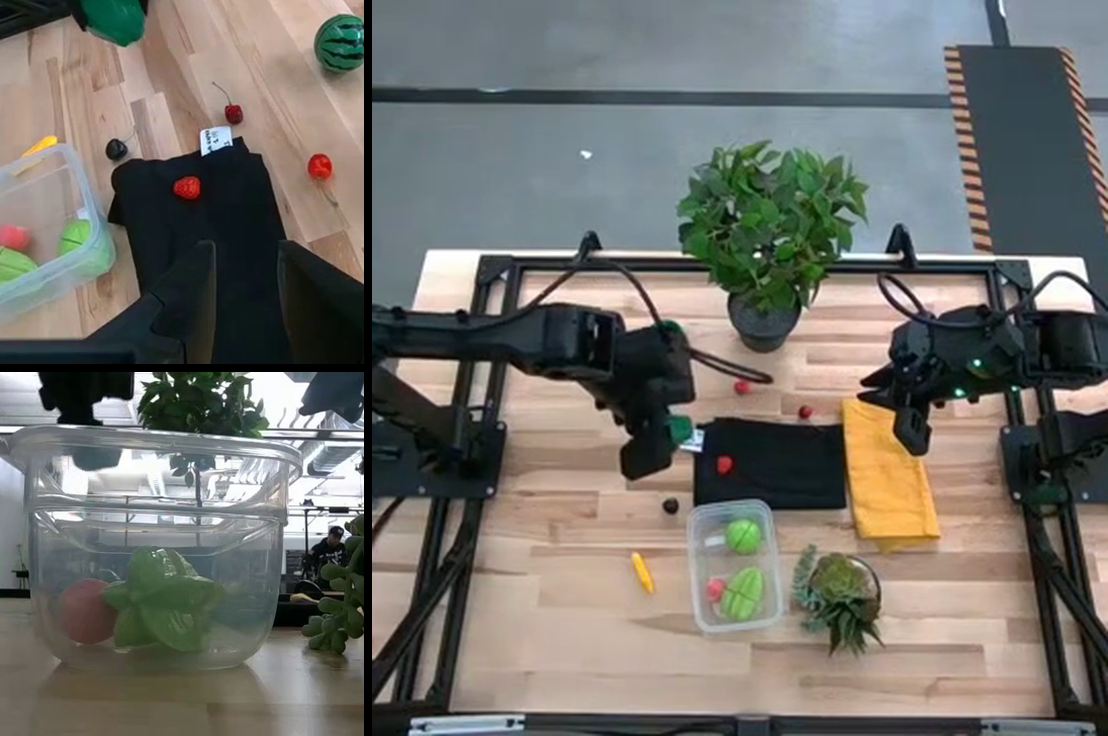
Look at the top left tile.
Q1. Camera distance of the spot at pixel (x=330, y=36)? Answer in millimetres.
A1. 419 millimetres

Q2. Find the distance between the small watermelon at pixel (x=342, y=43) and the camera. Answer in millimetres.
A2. 413 millimetres

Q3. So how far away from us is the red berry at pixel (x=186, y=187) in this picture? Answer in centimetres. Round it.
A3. 40 centimetres

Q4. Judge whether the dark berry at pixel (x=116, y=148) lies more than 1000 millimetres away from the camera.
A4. no

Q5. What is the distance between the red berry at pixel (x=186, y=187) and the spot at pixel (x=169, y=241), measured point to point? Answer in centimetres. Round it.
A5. 6 centimetres

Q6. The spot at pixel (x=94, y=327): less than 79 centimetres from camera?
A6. yes

